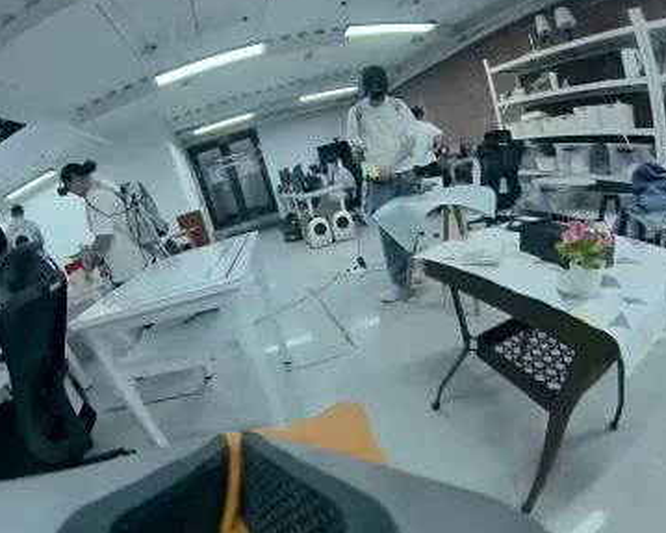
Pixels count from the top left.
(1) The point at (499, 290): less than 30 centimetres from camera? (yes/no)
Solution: no
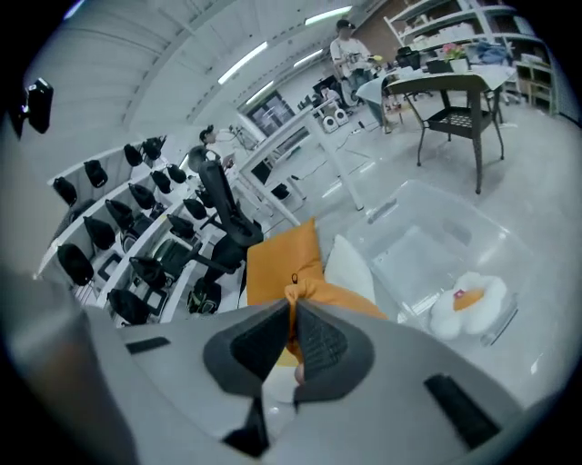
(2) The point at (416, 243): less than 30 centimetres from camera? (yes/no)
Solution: no
